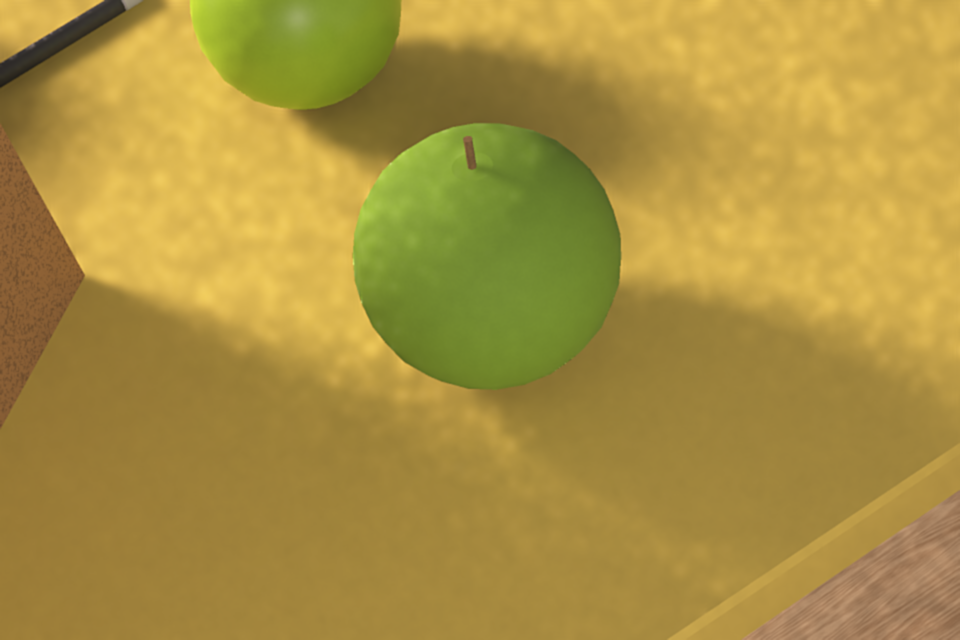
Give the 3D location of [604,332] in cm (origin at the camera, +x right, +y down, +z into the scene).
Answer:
(4.0, 0.4, 38.1)

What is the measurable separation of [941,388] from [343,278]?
0.19 meters

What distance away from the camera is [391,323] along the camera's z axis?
33.7 cm

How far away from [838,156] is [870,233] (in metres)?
0.04

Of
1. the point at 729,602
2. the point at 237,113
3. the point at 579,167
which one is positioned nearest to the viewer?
the point at 729,602

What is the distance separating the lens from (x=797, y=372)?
1.191 feet

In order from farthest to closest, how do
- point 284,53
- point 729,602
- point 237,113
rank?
point 237,113, point 284,53, point 729,602

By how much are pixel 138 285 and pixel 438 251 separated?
0.15 m

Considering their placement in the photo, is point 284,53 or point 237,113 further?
point 237,113

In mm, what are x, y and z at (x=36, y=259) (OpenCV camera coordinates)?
(-146, -20, 395)

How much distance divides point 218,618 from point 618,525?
11.5 cm

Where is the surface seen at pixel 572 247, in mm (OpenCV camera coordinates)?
(25, -20, 326)

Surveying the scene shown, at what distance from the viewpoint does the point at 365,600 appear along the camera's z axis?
332mm

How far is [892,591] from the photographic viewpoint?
3.989 feet

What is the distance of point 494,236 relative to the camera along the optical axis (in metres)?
0.32

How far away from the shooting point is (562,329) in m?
0.33

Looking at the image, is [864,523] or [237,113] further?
[237,113]

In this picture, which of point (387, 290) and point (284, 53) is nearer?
point (387, 290)

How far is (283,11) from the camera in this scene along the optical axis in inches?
16.29

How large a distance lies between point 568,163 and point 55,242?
0.18 metres

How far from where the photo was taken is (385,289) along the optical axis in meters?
0.33

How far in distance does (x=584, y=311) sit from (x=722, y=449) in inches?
2.35

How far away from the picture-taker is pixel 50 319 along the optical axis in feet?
1.33
